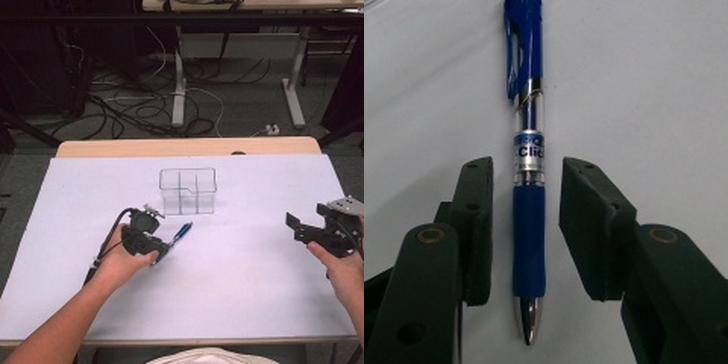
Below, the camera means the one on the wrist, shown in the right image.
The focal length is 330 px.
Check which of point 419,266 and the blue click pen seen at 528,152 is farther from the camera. Probably the blue click pen seen at 528,152.
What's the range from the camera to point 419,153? The camera is 12.3 cm from point 419,153.
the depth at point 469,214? I'd say 7.5 cm.
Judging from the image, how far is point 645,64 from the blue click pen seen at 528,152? About 7.2 cm.
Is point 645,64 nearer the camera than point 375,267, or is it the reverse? Point 375,267 is closer.
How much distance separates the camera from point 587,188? 8.7 cm from the camera.
